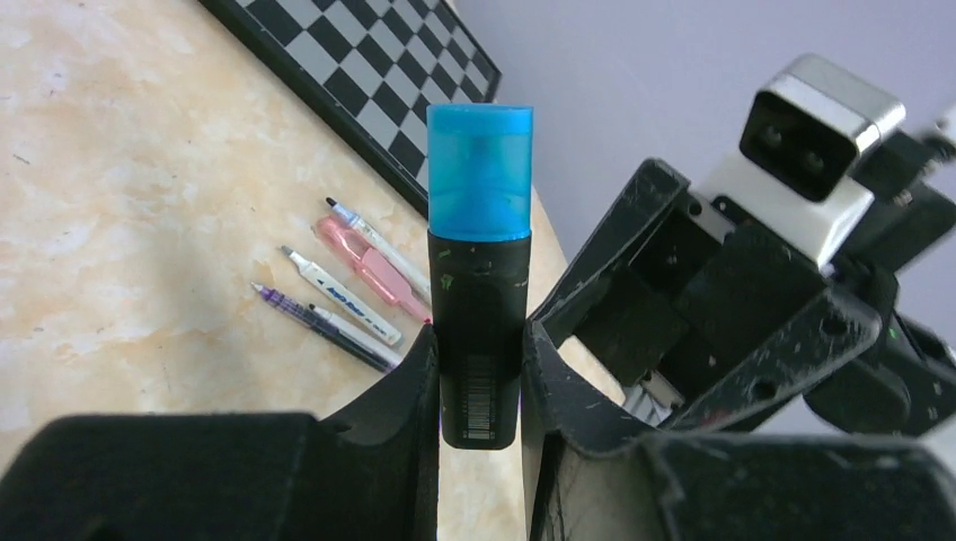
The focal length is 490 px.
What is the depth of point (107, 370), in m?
0.230
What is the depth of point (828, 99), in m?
0.167
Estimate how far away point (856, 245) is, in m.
0.232
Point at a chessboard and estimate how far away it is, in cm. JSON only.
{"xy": [373, 59], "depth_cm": 44.6}
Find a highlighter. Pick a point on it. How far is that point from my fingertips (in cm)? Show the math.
Where the fingertips would meet: at (486, 334), depth ≈ 14.9 cm
Highlighter: at (479, 132), depth ≈ 11.2 cm
Ahead = object depth - fingertip depth = 11.2 - 14.9 = -3.7 cm
Right of the fingertips ≈ -0.1 cm
Down from the fingertips ≈ -5.1 cm
Straight-line distance = √(ahead² + right² + down²) = √((-3.7)² + (-0.1)² + (-5.1)²) = 6.3 cm
